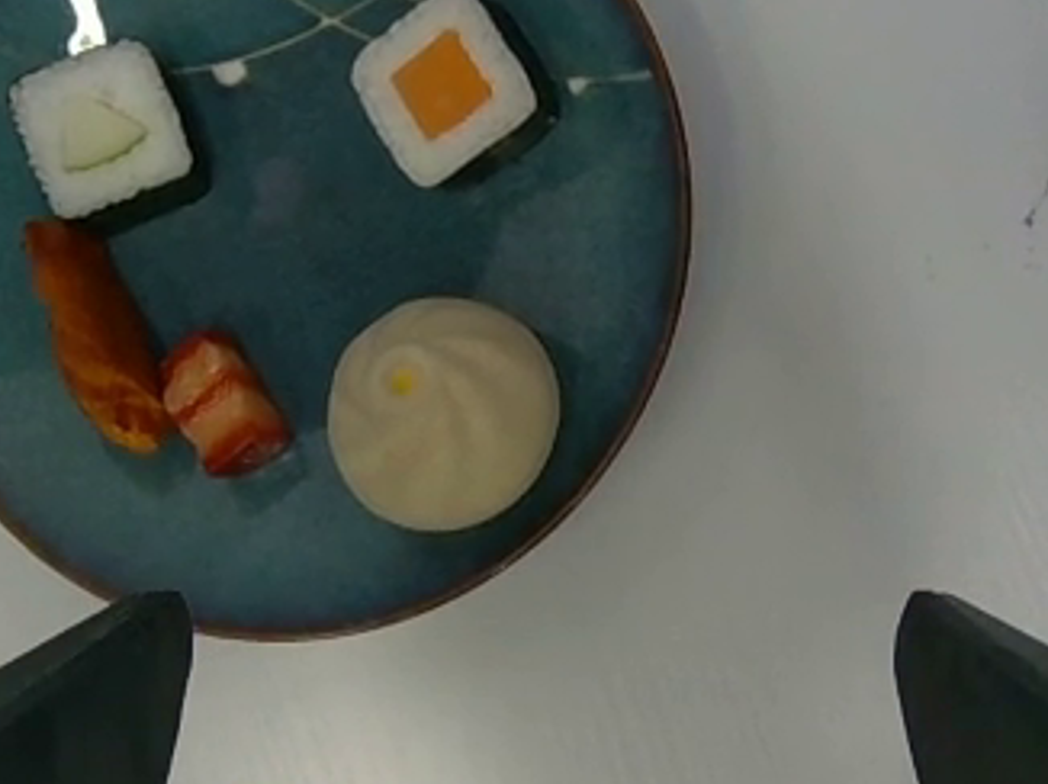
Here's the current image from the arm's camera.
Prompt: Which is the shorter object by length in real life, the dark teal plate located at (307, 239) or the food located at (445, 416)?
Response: food

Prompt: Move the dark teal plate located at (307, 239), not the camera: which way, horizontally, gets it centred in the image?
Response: right

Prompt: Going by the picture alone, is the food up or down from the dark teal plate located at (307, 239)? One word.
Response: down

